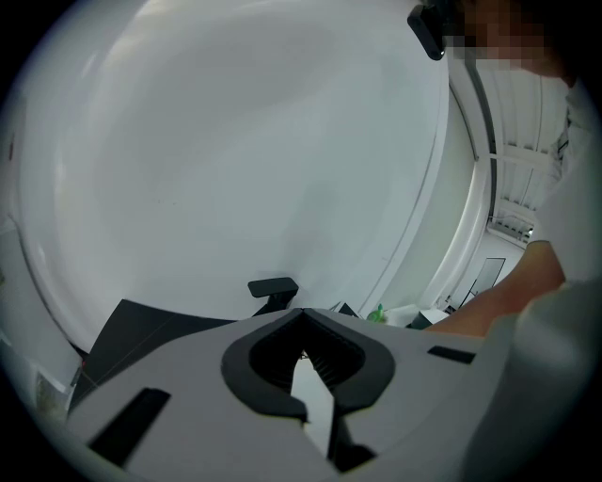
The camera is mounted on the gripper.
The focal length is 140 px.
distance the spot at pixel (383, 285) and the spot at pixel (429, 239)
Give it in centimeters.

34.0

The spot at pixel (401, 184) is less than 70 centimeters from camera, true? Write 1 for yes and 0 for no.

1

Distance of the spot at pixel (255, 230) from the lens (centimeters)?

27.5

